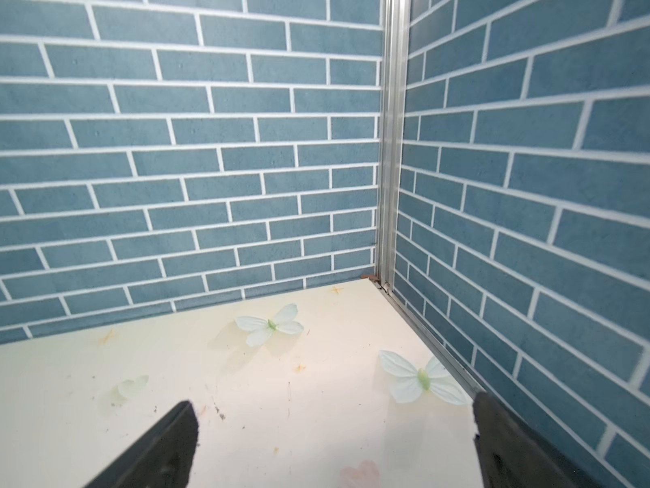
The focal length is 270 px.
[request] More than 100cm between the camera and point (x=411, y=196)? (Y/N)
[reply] N
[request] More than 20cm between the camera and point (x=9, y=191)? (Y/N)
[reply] Y
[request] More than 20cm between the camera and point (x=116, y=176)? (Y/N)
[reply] Y
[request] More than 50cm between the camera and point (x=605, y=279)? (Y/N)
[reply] N
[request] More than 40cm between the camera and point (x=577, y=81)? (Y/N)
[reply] N
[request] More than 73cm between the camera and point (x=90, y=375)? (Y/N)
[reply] N
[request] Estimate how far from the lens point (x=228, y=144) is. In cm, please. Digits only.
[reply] 45.2
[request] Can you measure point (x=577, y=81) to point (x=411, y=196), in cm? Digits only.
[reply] 26.7
